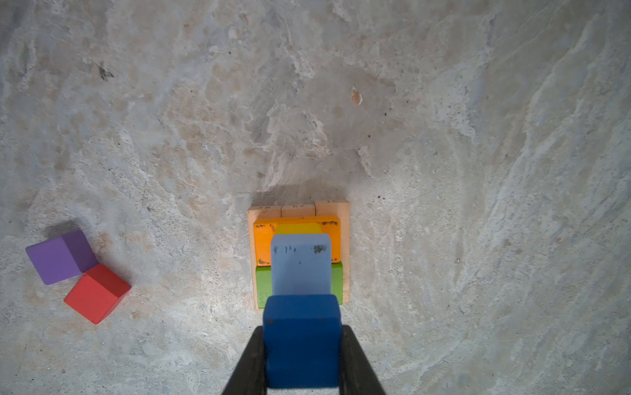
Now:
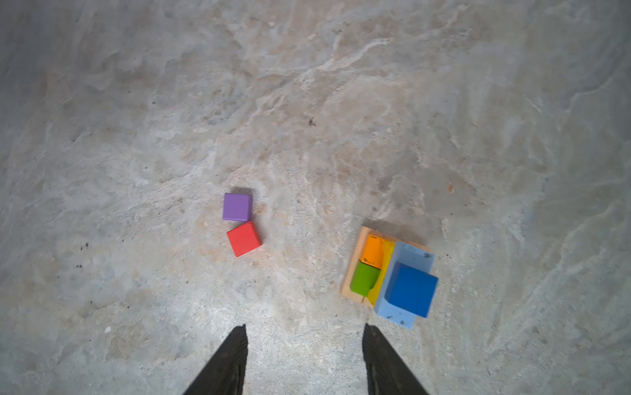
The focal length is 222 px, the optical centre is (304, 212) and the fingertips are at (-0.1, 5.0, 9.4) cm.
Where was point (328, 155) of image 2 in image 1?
[157, 120]
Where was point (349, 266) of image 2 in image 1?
[252, 270]
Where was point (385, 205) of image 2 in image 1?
[274, 162]
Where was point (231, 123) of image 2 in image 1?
out of view
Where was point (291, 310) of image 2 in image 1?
[209, 346]
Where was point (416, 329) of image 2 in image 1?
[367, 302]
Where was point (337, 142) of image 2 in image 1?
[160, 90]
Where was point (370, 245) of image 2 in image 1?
[260, 239]
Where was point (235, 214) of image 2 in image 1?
[59, 272]
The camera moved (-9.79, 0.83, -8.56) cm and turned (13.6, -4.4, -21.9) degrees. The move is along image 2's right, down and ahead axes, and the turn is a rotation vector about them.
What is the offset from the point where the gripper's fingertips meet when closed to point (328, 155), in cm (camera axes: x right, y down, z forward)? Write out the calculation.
In image 1: (157, 120)
Lens distortion: small
Corrected for the turn = (157, 120) rotated by (-13.6, 4.4, 21.9) degrees = (221, 140)
Disparity in x = 221 − 328 = -107 px
Pixels from centre = 221 − 304 = -83 px
Depth = (focal length × move right − pixels from centre × move ahead) / disparity = (222 × (-9.79) − (-83) × (-8.56)) / (-107) = (-2173.38 − 710.48) / (-107) = -2883.86 / (-107) = 27.0 cm
Right of the camera ≈ 2.9 cm
Down from the camera ≈ -6.4 cm
Offset = (right, down, depth) − fingertips = (2.9, -6.4, 27.0) − (-0.1, 5.0, 9.4) = (3.0, -11.4, 17.6) cm
If I closed now, would that point be between the fingertips? no
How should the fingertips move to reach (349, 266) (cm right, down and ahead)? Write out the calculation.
In image 1: (252, 270)
Lens distortion: small
Corrected for the turn = (252, 270) rotated by (-13.6, 4.4, 21.9) degrees = (237, 305)
Disparity in x = 237 − 349 = -112 px
Pixels from centre = 237 − 304 = -67 px
Depth = (focal length × move right − pixels from centre × move ahead) / disparity = (222 × (-9.79) − (-67) × (-8.56)) / (-112) = (-2173.38 − 573.52) / (-112) = -2746.9 / (-112) = 24.5 cm
Right of the camera ≈ 5.0 cm
Down from the camera ≈ 5.5 cm
Offset = (right, down, depth) − fingertips = (5.0, 5.5, 24.5) − (-0.1, 5.0, 9.4) = (5.1, 0.5, 15.1) cm
If I closed now, would that point be between the fingertips? no
